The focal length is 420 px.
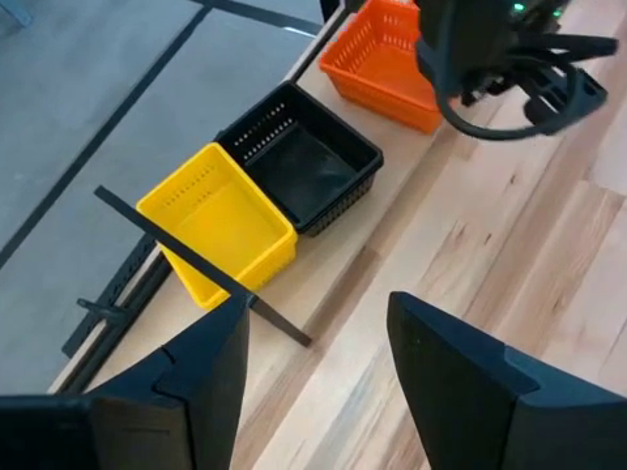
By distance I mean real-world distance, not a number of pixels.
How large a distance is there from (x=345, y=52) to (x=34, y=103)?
7.342 ft

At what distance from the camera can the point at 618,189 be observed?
466 mm

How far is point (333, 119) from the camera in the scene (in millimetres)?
472

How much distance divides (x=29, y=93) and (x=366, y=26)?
7.661ft

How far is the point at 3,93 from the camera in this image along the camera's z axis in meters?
2.21

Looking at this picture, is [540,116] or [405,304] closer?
[405,304]

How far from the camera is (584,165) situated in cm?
48.4

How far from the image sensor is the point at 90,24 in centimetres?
228.4

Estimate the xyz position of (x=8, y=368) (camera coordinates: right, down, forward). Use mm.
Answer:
(-1170, 514, 1510)

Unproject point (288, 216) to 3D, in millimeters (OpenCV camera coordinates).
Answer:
(-31, -22, 498)

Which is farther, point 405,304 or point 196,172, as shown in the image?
point 196,172

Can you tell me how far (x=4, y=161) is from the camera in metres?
1.99

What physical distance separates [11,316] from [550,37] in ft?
6.41

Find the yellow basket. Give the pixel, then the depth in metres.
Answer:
(222, 229), 0.481 metres

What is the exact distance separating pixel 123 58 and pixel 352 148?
6.801 ft

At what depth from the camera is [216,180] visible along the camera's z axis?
1.605 feet

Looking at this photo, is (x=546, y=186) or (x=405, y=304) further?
(x=546, y=186)

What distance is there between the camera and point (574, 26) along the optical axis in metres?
0.56
